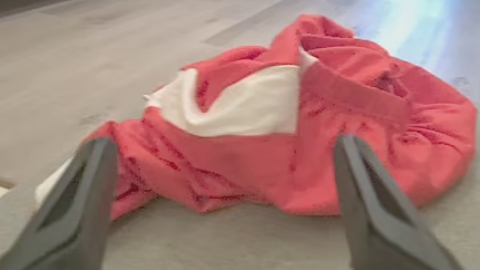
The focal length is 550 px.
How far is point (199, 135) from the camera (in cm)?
28.9
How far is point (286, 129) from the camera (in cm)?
29.2
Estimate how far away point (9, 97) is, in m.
1.42
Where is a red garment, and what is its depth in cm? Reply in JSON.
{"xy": [228, 140], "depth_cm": 28.3}
